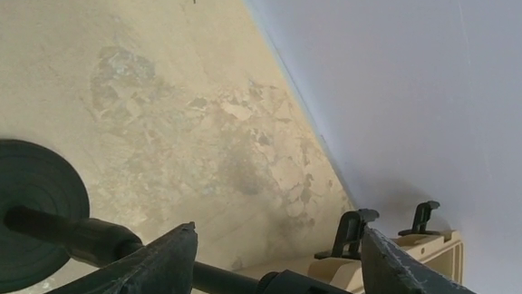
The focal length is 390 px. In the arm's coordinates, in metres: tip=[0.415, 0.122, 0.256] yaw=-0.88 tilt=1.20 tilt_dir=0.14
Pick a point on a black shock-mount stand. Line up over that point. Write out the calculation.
Black shock-mount stand: at (1, 224)
Where the gripper would land: (109, 220)
Offset right in the image ≈ -0.019 m
Offset up in the image ≈ -0.007 m
Image right, in the arm's axes = (cos(yaw), sin(yaw)) = (cos(-0.88), sin(-0.88)) = (0.637, -0.771)
Image up, in the arm's axes = (-sin(yaw), cos(yaw)) = (0.771, 0.637)
Move = offset right × image right + offset up × image up = -0.019 × (0.637, -0.771) + (-0.007) × (0.771, 0.637) = (-0.017, 0.010) m
Target = tip + move = (0.415, 0.122) + (-0.017, 0.010) = (0.398, 0.132) m
Distance to move = √((-0.017)² + 0.010²) = 0.01972 m
Lined up before the move (within 0.02 m)? 0.01972 < 0.02, so yes
